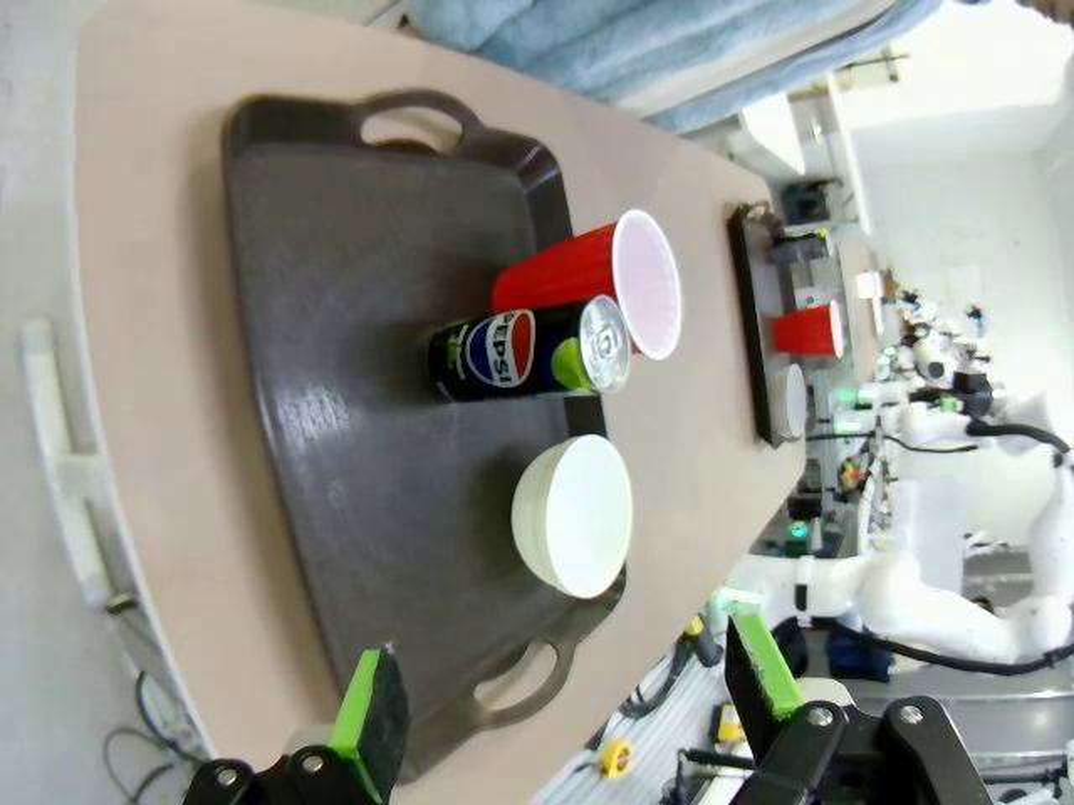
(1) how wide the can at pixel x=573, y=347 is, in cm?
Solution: Looks like 4.5 centimetres.
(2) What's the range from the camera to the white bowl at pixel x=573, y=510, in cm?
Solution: I'd say 39.8 centimetres.
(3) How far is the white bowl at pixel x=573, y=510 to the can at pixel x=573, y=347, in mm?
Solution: 140 millimetres or so.
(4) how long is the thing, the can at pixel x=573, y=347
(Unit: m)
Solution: My estimate is 0.119 metres.
